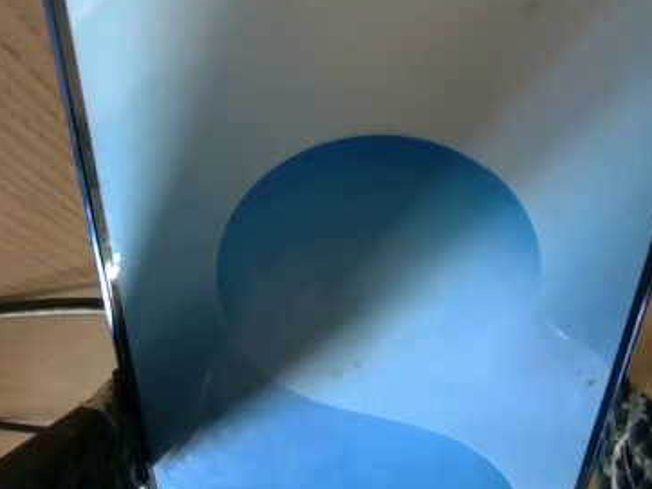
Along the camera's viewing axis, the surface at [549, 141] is 6.8 centimeters out.
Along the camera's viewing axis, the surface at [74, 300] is 17.9 centimeters out.
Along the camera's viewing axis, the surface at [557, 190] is 7.1 centimeters out.
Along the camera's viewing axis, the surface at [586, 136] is 6.7 centimeters out.
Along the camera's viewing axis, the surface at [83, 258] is 15.8 centimeters out.
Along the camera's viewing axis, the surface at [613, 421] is 9.0 centimeters out.
